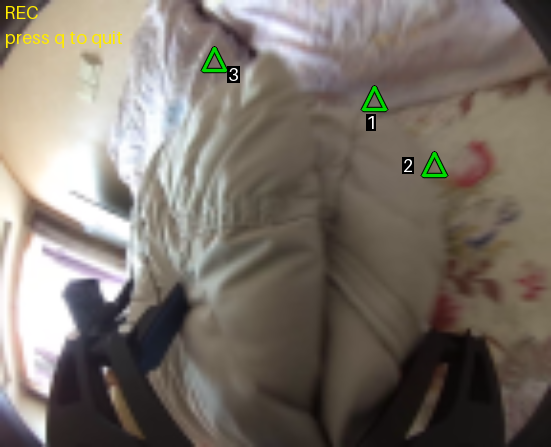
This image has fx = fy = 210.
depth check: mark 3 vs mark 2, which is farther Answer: mark 3
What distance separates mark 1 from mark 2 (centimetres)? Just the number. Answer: 6.8
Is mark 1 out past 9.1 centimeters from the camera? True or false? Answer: True.
